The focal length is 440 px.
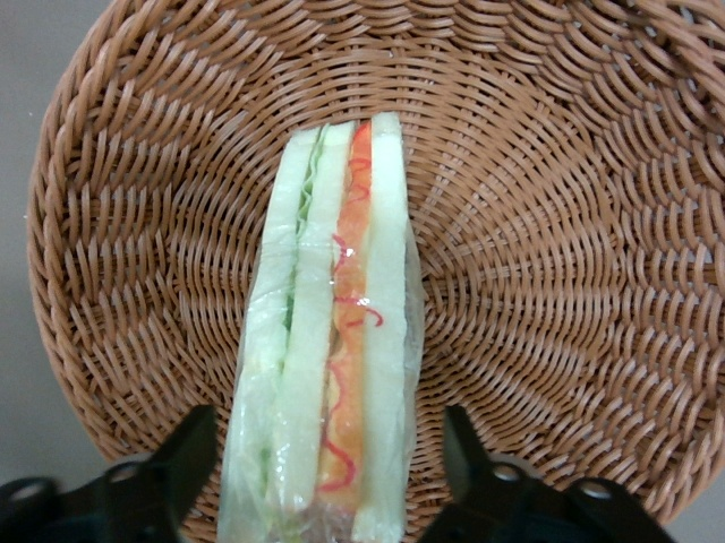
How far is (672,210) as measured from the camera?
173 mm

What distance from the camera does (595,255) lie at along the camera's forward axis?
196 mm

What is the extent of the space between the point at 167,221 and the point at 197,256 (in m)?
0.022

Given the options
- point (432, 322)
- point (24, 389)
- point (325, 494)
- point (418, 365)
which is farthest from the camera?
point (24, 389)

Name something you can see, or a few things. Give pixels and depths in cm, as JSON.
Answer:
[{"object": "basket", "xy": [545, 226], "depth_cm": 19.5}]

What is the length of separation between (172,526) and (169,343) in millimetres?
152

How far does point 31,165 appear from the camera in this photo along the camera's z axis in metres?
0.224

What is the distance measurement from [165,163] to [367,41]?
0.339ft

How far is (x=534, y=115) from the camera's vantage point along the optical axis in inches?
7.30

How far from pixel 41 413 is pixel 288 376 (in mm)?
231

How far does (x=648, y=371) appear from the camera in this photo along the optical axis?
0.192 m

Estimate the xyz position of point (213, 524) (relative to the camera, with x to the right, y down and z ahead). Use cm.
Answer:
(-7.3, 11.9, 21.0)

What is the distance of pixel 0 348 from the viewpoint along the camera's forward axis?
0.836 ft

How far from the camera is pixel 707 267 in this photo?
0.549ft

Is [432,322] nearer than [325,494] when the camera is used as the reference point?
No

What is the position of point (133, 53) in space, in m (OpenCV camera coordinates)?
(-0.085, -0.082, 0.159)

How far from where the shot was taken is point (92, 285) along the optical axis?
19.3 centimetres

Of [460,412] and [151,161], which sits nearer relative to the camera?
[460,412]
